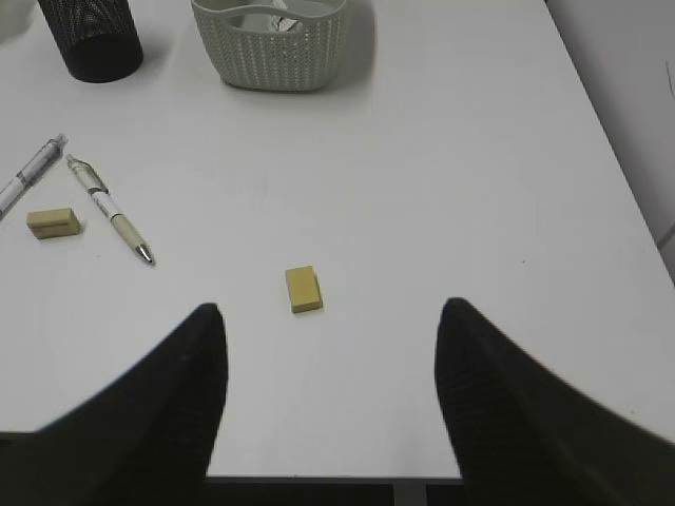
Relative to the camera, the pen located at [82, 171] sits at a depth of 44.7 cm.
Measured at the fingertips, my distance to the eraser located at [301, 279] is 26.1 cm.
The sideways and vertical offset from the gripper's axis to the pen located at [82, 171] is 21.0 cm left and 6.3 cm down.
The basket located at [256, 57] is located 42.0 cm from the end effector's fingertips.
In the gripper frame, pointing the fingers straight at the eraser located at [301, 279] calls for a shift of 2.1 cm left and 11.5 cm down.
